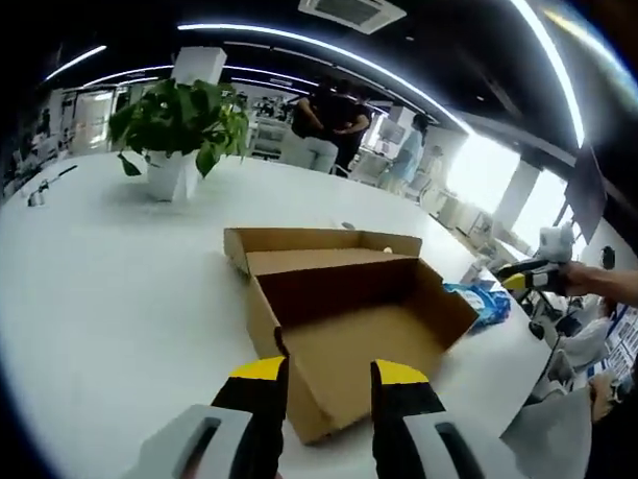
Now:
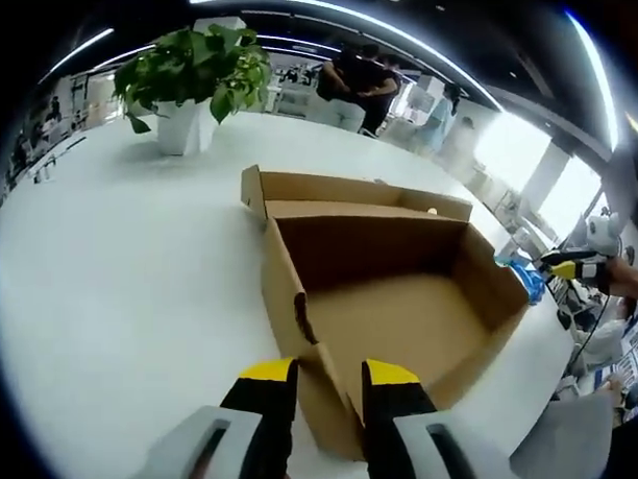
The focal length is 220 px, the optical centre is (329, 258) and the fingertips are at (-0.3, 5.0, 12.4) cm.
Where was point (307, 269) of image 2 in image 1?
[283, 311]
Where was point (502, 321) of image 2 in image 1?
[453, 342]
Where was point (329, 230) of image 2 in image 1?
[301, 277]
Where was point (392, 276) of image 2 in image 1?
[354, 311]
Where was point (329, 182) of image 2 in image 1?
[301, 233]
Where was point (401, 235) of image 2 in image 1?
[359, 276]
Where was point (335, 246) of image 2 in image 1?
[303, 291]
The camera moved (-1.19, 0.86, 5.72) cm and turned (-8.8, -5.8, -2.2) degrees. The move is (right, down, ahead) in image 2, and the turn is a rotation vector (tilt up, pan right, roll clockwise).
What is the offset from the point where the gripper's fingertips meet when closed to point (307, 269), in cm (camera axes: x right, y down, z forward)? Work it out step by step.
Match in image 1: (283, 311)
Lens distortion: small
Corrected for the turn = (283, 311) rotated by (8.8, 5.8, 2.2) degrees = (305, 274)
Disparity in y = 274 - 269 = 5 px, too small to triangulate
Depth ≈ 20.0 cm
Right of the camera = (x - centre x) × depth / focal length = (307 - 329) × 20.0 / 220 = -2.0 cm
Down from the camera = (y - centre y) × depth / focal length = (269 - 258) × 20.0 / 220 = 1.0 cm
From the fingertips = (right, down, depth) - fingertips = (-2.0, 1.0, 20.0) - (-0.3, 5.0, 12.4) = (-1.7, -4.0, 7.6) cm
Between the fingers? no
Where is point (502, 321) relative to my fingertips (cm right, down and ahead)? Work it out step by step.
Match in image 1: (453, 342)
Lens distortion: too large to triangulate
Depth ≈ 22.7 cm
Right of the camera ≈ 24.2 cm
Down from the camera ≈ 8.9 cm
From the fingertips = (right, down, depth) - fingertips = (24.2, 8.9, 22.7) - (-0.3, 5.0, 12.4) = (24.5, 3.9, 10.3) cm
Between the fingers? no
